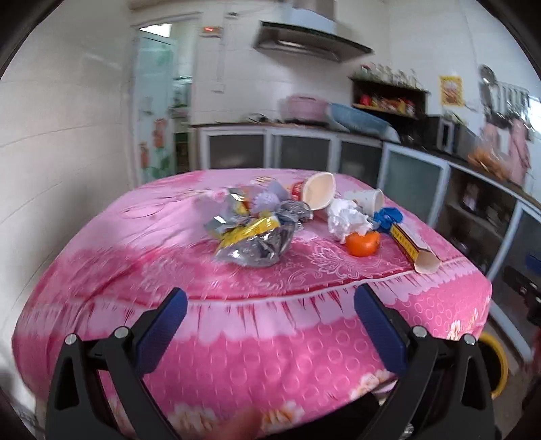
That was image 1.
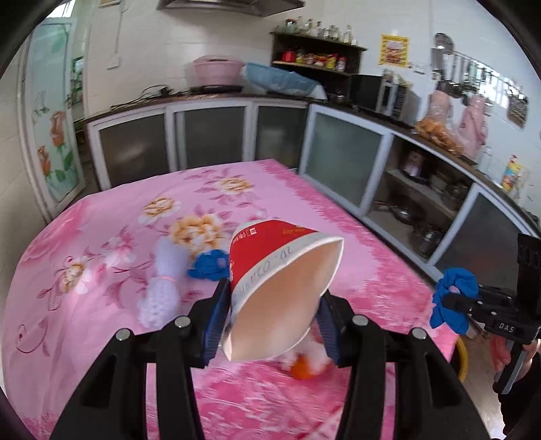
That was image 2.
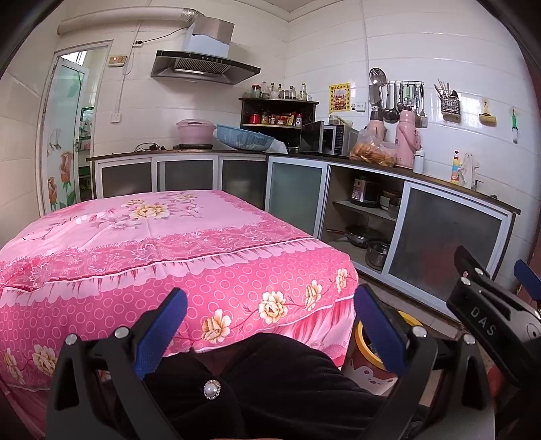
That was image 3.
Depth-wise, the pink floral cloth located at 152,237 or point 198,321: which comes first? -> point 198,321
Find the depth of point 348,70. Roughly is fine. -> 1427mm
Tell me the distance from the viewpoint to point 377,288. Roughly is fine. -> 1083mm
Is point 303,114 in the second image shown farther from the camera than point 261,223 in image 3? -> yes
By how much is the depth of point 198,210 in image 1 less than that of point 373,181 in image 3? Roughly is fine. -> 900mm
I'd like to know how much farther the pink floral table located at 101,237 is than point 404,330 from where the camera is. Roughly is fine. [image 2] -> 71mm
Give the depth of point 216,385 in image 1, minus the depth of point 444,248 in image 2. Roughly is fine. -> -664mm
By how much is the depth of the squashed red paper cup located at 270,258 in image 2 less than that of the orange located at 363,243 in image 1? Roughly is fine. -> 203mm
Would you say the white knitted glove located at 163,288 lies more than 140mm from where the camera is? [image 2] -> yes
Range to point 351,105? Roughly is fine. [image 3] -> 1517mm
